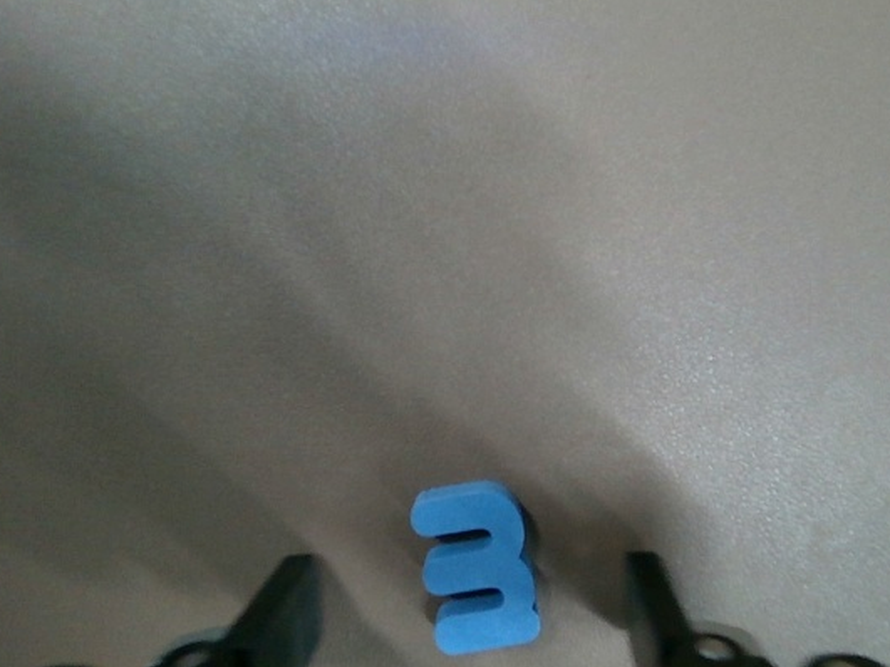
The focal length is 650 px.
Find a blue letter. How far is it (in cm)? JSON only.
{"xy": [475, 590], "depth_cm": 14.8}
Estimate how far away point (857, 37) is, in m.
0.139
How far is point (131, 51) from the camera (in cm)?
13.9
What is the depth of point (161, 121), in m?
0.141
